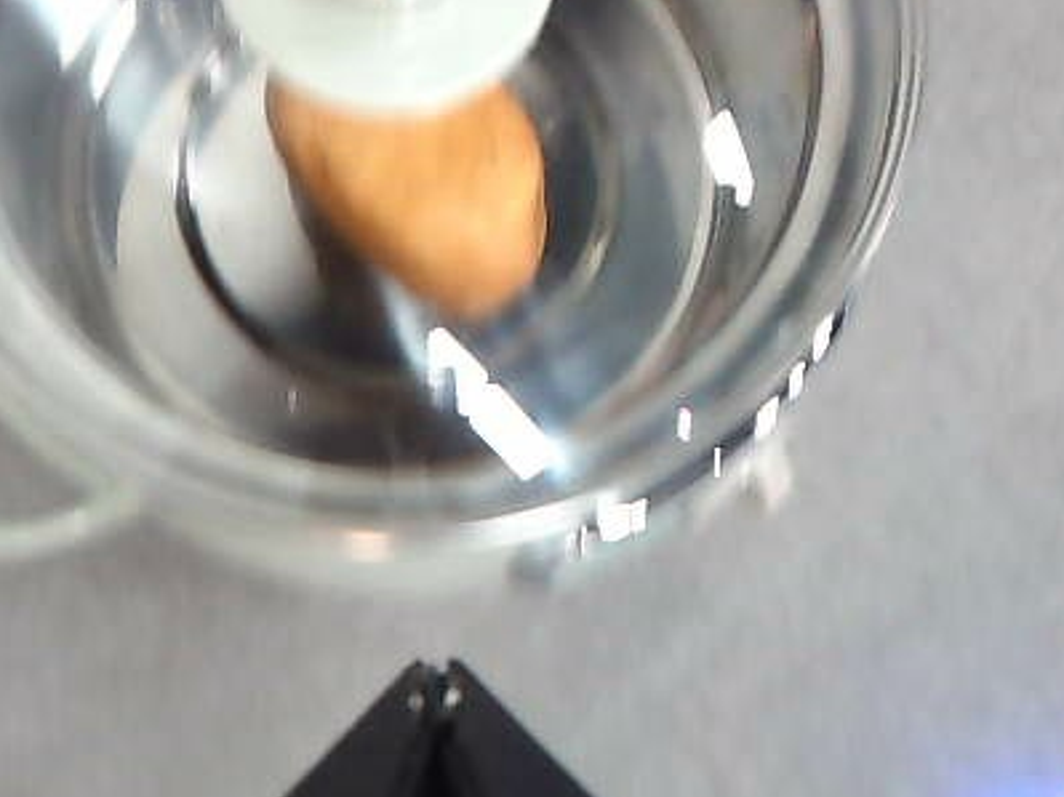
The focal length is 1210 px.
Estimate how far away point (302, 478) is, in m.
0.270
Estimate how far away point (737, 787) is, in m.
0.392
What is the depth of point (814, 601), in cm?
40.2
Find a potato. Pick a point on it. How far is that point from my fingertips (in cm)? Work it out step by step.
Where the fingertips would meet: pixel (435, 701), depth ≈ 13.3 cm
Potato: pixel (409, 193), depth ≈ 30.3 cm
Forward = object depth - fingertip depth = 30.3 - 13.3 = 17.0 cm
Right of the fingertips ≈ -0.7 cm
Down from the fingertips ≈ -9.3 cm
Straight-line distance = sqrt(forward^2 + right^2 + down^2) = sqrt(17.0^2 + (-0.7)^2 + (-9.3)^2) = 19.4 cm
